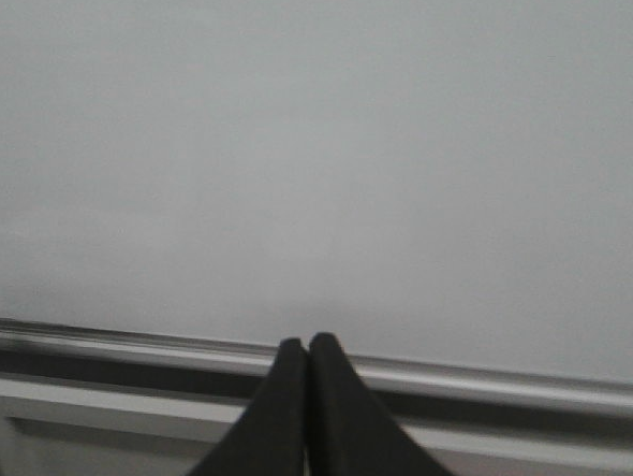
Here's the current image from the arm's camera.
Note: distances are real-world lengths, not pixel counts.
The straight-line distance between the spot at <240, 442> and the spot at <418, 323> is 0.200 m.
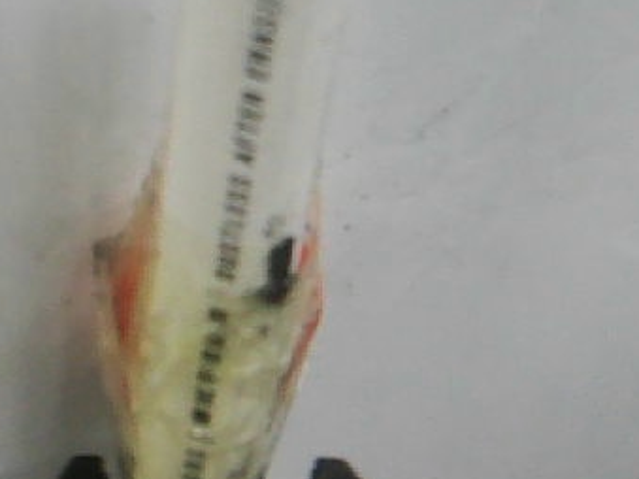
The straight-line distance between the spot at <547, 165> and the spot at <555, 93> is 0.011 m.
